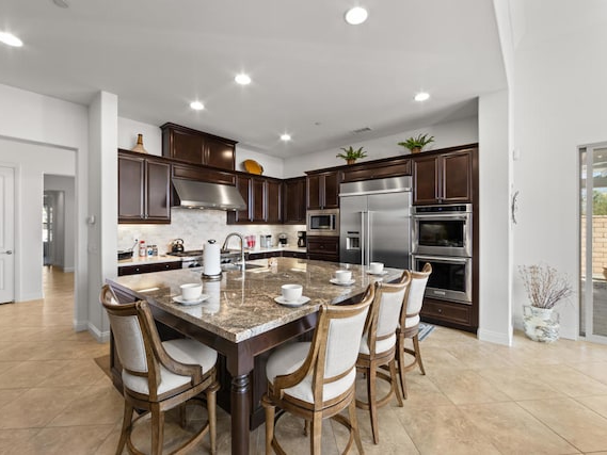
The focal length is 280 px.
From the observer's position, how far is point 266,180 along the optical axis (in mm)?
5448

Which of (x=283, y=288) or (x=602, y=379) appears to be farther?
(x=602, y=379)

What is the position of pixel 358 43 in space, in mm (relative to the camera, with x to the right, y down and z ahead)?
(447, -1495, 2288)

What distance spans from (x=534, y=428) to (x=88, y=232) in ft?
15.0

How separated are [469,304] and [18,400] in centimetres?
437

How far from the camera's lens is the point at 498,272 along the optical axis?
320 cm

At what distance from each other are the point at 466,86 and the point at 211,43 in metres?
2.59

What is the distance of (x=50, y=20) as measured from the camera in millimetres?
2036

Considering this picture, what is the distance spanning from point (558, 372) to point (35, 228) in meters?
7.49

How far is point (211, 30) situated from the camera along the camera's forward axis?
2.13m

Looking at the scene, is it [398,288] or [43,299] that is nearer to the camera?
[398,288]

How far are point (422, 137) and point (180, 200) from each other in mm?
3494

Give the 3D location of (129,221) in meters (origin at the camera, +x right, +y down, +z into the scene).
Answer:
(-2.24, -0.08, 3.61)

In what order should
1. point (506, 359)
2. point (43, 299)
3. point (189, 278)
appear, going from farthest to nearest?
point (43, 299), point (506, 359), point (189, 278)

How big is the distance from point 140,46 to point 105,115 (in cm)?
120

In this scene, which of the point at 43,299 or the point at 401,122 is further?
the point at 43,299

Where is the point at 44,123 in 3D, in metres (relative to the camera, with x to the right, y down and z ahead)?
(-2.93, -1.18, 3.17)

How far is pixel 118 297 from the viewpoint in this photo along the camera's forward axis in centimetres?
208

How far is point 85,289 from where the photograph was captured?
11.4 feet

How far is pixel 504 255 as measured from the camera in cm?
316

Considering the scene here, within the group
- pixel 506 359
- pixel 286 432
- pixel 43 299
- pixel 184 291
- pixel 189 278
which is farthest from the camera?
pixel 43 299

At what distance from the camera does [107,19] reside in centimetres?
201

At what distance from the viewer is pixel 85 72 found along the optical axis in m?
2.70
